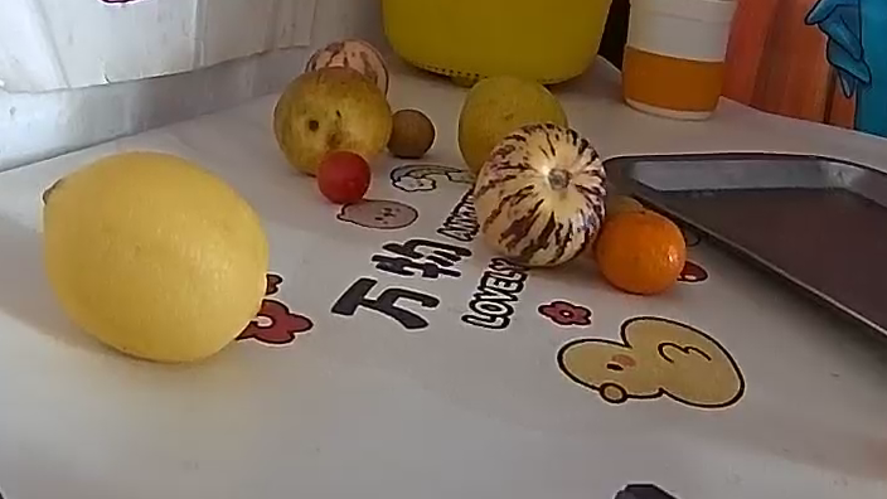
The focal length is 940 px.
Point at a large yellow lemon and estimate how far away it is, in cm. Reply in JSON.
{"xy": [156, 252], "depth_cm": 23.0}
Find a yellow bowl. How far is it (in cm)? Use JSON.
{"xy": [464, 14], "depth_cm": 62.5}
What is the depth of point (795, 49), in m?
0.903
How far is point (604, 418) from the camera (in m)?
0.242
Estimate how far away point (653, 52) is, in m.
0.630
